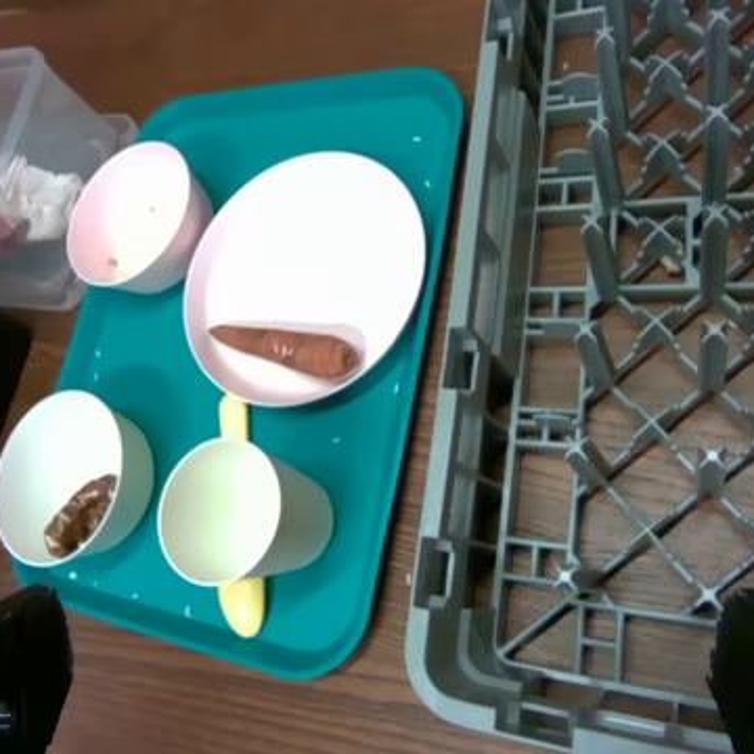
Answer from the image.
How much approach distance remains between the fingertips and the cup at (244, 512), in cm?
around 23.3 cm
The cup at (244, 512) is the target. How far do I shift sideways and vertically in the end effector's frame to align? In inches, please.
3.2 in to the left; 5.9 in down
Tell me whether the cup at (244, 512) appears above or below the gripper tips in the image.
above
